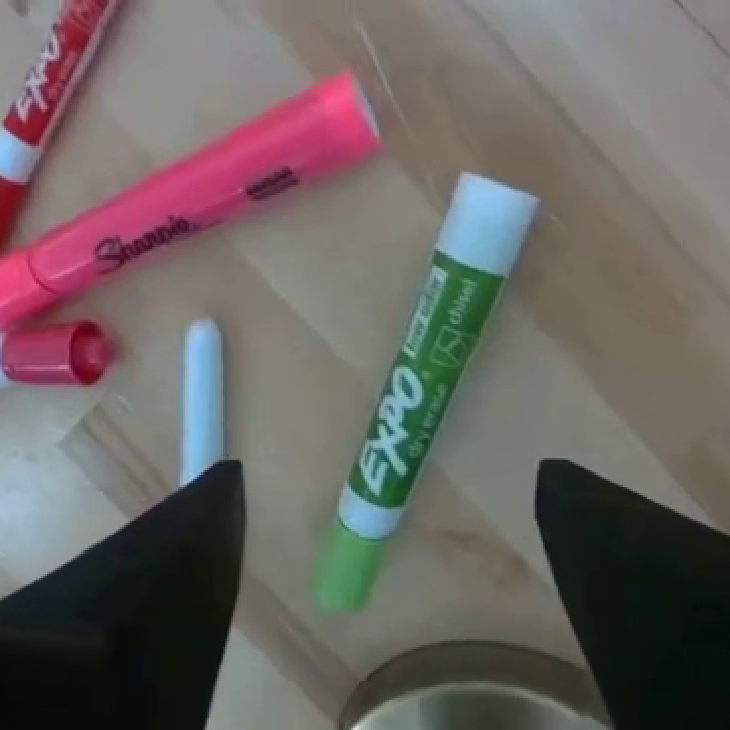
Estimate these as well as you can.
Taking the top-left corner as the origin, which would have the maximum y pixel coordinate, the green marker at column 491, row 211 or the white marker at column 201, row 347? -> the white marker
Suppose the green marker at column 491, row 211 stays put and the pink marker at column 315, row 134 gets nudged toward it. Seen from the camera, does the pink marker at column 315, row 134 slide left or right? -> right
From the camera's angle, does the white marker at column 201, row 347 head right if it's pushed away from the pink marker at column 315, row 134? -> no
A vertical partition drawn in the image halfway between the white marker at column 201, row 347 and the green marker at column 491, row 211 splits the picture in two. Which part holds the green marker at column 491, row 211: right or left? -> right
